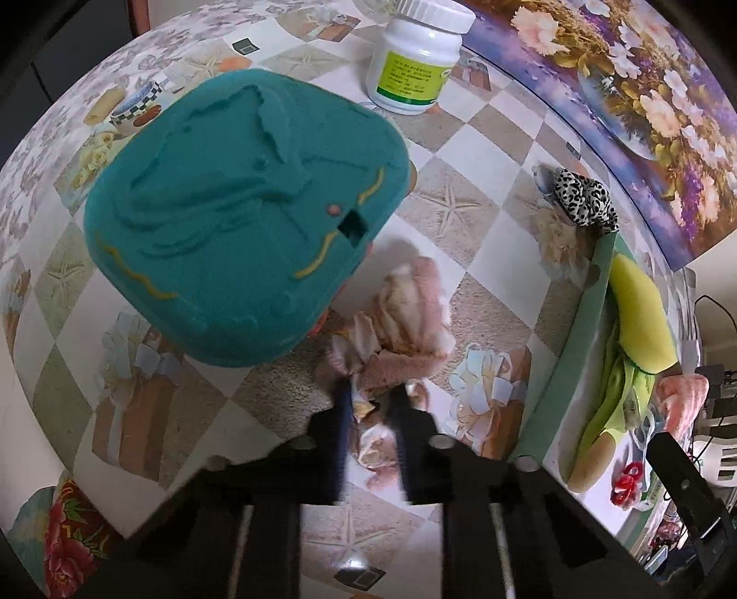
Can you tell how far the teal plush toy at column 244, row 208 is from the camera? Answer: 5.0 cm
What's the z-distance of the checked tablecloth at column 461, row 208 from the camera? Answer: 16.9 cm
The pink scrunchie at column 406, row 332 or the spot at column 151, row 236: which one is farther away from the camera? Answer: the pink scrunchie at column 406, row 332
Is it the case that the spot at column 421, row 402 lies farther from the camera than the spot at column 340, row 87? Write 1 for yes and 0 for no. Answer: 0
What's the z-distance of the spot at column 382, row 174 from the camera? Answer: 6.0 cm
